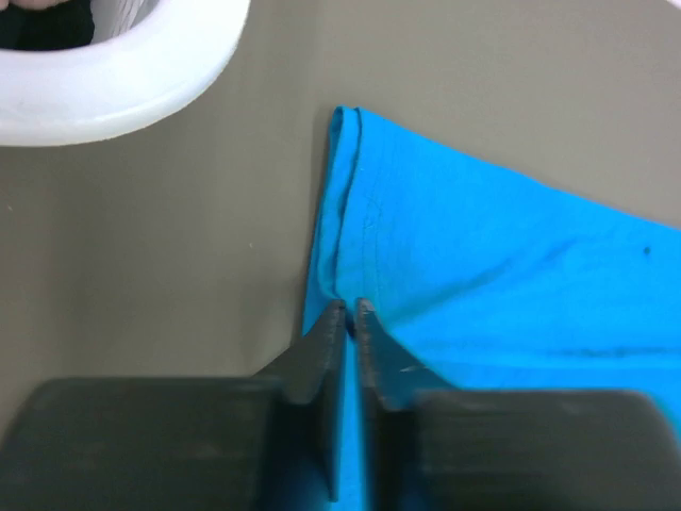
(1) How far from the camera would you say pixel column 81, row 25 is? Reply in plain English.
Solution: Approximately 5.6 in.
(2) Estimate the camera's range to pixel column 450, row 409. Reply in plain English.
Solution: Roughly 1.3 in from the viewpoint.
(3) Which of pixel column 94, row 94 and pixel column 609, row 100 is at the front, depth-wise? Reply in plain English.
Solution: Should be pixel column 94, row 94.
